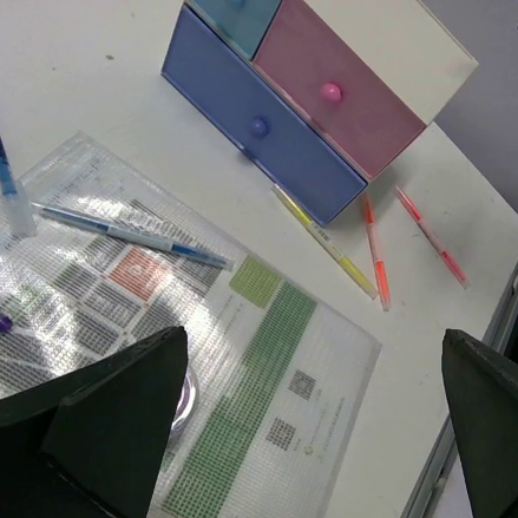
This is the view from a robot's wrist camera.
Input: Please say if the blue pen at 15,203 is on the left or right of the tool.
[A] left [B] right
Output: A
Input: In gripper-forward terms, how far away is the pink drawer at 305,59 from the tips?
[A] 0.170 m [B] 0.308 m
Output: B
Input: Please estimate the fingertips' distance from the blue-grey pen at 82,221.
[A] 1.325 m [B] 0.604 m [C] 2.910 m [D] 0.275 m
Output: D
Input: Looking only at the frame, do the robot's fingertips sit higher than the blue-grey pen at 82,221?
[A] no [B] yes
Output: A
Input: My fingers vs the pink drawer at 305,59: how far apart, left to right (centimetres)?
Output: 1.7 cm to the left.
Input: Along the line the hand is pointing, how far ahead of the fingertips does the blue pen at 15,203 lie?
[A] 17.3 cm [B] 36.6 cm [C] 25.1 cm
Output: A
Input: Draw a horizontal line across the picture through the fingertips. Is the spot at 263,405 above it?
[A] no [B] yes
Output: A
